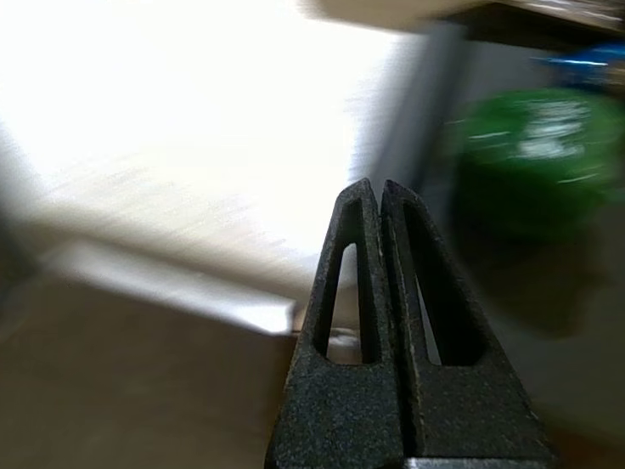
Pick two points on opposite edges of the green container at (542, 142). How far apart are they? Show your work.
Physical size ≈ 7.9 cm
Endpoints: (541, 88), (545, 240)
Apparent size = √((545 − 541)² + (240 − 88)²) = 152 px
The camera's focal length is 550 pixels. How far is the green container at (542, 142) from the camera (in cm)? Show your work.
Depth = focal length × physical size ÷ apparent size = 550 × 7.9 ÷ 152 = 28.6 cm
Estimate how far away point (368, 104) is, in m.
0.37
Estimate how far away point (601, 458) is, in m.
0.26
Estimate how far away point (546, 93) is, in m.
0.28
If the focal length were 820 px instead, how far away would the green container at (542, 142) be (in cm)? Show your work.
Depth = focal length × physical size ÷ apparent size = 820 × 7.9 ÷ 152 = 42.6 cm
